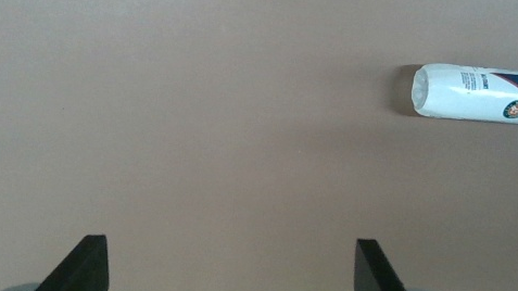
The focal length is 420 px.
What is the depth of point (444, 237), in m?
0.67
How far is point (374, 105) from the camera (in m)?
0.62
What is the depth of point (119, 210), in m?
0.66
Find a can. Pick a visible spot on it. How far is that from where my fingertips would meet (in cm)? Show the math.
Where the fingertips would meet: pixel (232, 261), depth ≈ 16.4 cm
Can: pixel (501, 93), depth ≈ 54.7 cm
Forward = object depth − fingertip depth = 54.7 − 16.4 = 38.3 cm
Right of the fingertips ≈ 32.8 cm
Down from the fingertips ≈ -7.3 cm
Total distance = √(forward² + right² + down²) = √(38.3² + 32.8² + (-7.3)²) = 51.0 cm
